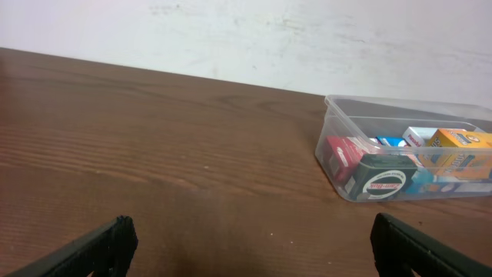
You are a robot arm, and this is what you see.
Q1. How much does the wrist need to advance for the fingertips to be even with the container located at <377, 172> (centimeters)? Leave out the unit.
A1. 17.8

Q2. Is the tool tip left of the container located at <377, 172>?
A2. yes

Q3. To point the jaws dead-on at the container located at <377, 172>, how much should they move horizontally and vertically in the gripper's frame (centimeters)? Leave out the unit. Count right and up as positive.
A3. (15.4, -9.4)

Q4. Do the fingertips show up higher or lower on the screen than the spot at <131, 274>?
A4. higher

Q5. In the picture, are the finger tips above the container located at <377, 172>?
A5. no

